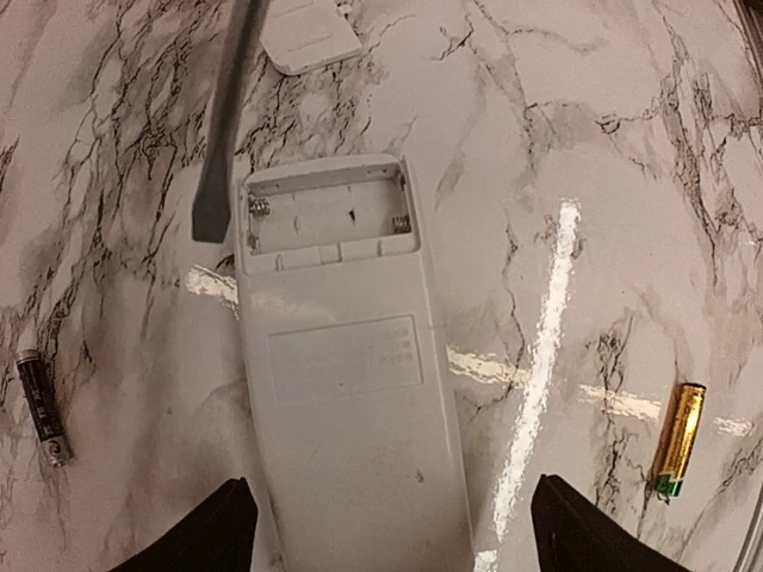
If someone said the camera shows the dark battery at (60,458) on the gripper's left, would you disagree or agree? agree
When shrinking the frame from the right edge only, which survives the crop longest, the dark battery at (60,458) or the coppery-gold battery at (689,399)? the dark battery
